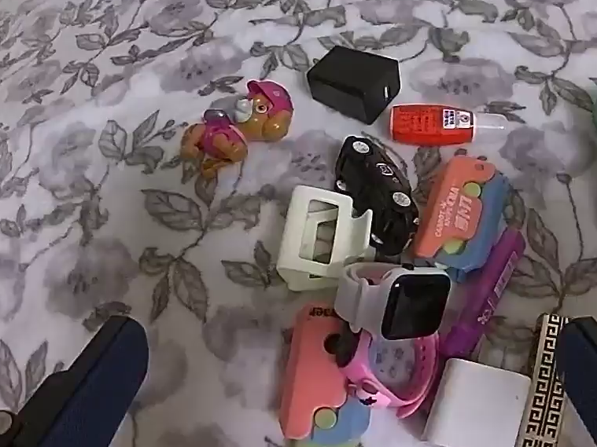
If someone viewed this photo upside down, would the orange glue bottle at <430, 122> look lower than the pink watch at <392, 362> to them? Answer: yes
Panning a tight window horizontally from the white cube at <477, 409> toward the black toy car at <374, 192>: is that a pan to the right or left? Answer: left
In a mirrored, selfie-style preview of this shot, which way from the pink watch at <392, 362> is the toy pup at <241, 126>: left or right? Answer: right
Reading the picture as a north-up map, is the pink watch at <392, 362> further south than the black charger block at <353, 82>? Answer: yes
If a point cloud filter discards everything nearer than a cutoff distance, which of the orange glue bottle at <430, 122> or the white cube at <477, 409> could survive while the other is cut? Answer: the orange glue bottle
